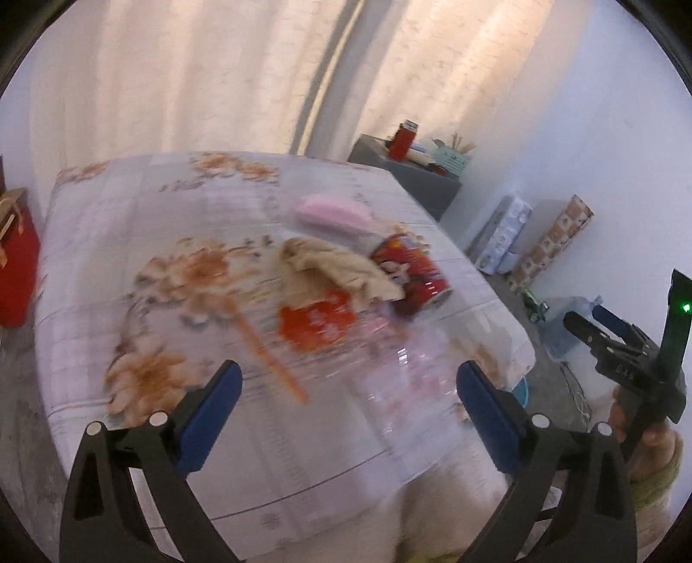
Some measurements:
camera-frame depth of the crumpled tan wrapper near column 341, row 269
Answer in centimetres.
24.3 centimetres.
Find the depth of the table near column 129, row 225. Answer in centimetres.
24.1 centimetres.
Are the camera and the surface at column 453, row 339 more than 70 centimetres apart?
No.
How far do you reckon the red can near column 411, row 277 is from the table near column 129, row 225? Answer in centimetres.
34.8 centimetres.
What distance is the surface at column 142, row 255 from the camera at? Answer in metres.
0.227 metres.
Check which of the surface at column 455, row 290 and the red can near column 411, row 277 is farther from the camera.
The surface at column 455, row 290.
